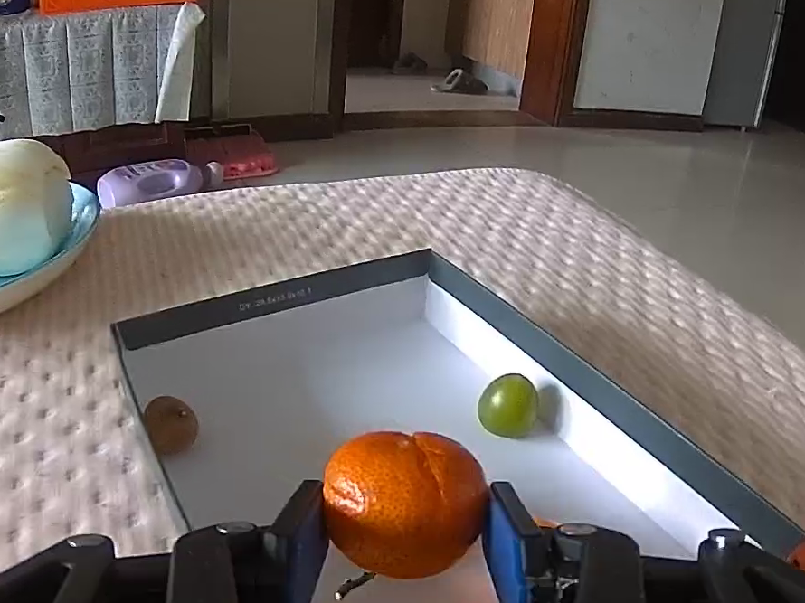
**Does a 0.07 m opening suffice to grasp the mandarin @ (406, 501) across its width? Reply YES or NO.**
YES.

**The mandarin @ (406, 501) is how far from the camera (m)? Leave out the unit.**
0.134

